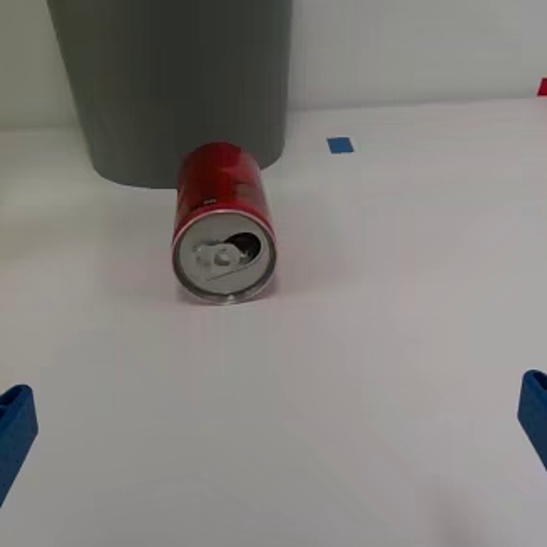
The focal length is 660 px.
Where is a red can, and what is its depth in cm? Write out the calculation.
Location: (223, 233)
Endpoints: (176, 222), (270, 222)
Span in pixels = 270 - 176 = 94 px
Actual span: about 4.6 cm
Distance from the camera = focal length * actual span / span in pixels = 660 * 4.6 / 94 = 32.3 cm
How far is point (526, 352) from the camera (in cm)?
29.1
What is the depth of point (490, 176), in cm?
47.4
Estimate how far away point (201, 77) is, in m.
0.443
